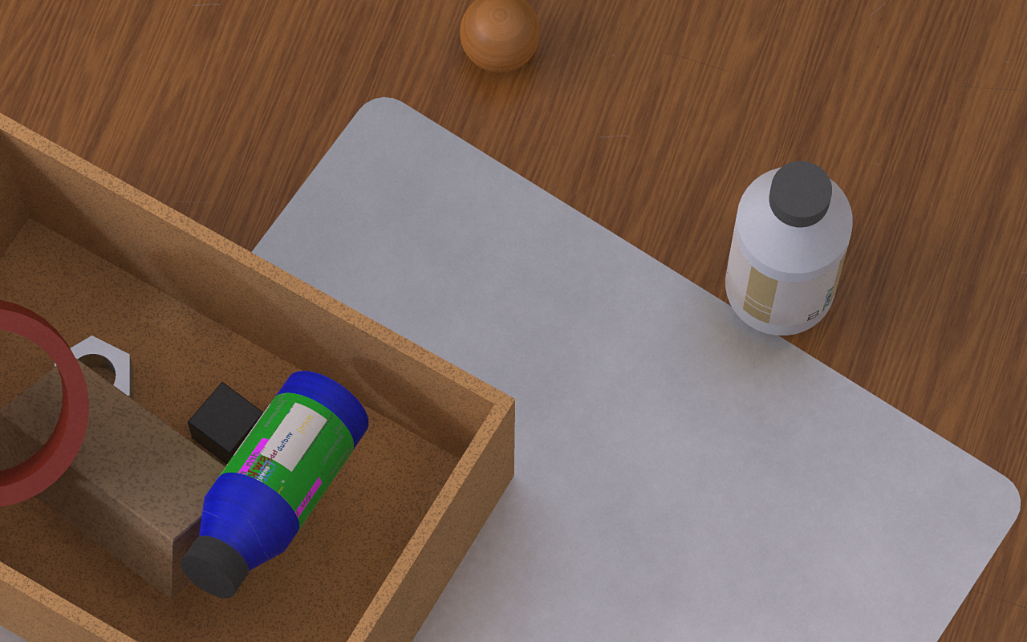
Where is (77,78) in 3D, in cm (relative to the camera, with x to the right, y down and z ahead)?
(-23.5, -13.1, 175.6)

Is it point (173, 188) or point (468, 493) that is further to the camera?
point (173, 188)

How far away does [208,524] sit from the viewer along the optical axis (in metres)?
1.55

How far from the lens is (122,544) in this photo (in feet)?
5.26

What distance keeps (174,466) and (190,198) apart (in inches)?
7.50

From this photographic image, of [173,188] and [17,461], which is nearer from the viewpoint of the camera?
[17,461]

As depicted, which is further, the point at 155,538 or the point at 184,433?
the point at 184,433

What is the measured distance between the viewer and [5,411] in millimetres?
1611

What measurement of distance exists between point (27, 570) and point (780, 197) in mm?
425

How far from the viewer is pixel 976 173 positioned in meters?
1.74

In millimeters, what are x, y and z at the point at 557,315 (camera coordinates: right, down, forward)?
(23, -3, 1708)

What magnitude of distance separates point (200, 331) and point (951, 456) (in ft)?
1.30

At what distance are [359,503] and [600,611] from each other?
0.14 metres

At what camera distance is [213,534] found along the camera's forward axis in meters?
1.54

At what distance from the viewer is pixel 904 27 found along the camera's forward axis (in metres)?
1.77

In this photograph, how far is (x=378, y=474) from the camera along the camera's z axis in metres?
1.67

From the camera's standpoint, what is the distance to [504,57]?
1727 millimetres
